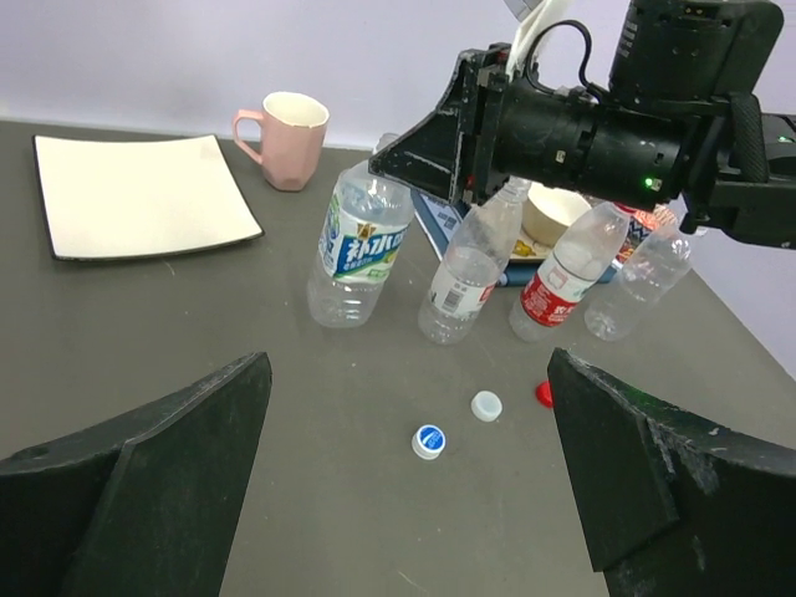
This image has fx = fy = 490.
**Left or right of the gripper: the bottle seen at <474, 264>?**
right

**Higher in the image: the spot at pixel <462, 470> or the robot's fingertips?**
the robot's fingertips

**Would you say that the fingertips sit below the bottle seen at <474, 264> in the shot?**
yep

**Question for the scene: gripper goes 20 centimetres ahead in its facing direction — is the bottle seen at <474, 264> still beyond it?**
yep

